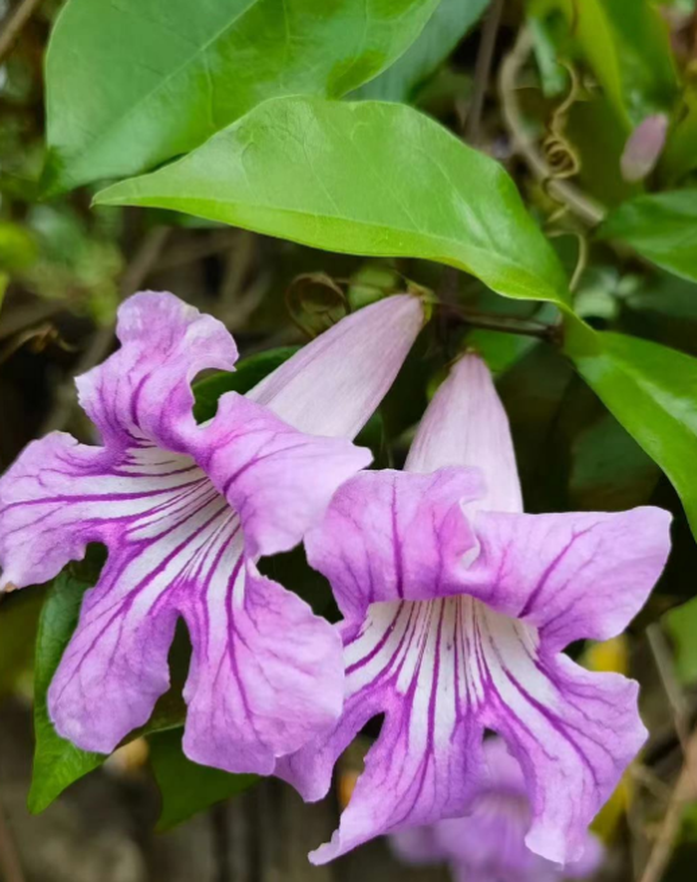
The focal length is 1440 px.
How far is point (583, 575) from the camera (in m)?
0.23
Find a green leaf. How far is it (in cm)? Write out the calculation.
Position in the image: (359, 190)
Edge pixels: (105, 190), (545, 239)
Size in the image = sqrt((545 - 105)**2 + (239 - 190)**2) = 443 px
Real size ~ 7.5 cm
Depth = focal length * real size / size in the image = 1440 * 7.5 / 443 = 24.4 cm
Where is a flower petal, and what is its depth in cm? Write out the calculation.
Position in the image: (411, 729)
Edge pixels: (368, 839), (432, 602)
Size in the image = sqrt((432 - 368)**2 + (839 - 602)**2) = 245 px
Real size ~ 4.2 cm
Depth = focal length * real size / size in the image = 1440 * 4.2 / 245 = 24.7 cm
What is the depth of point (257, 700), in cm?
22.3
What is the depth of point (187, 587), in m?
0.25
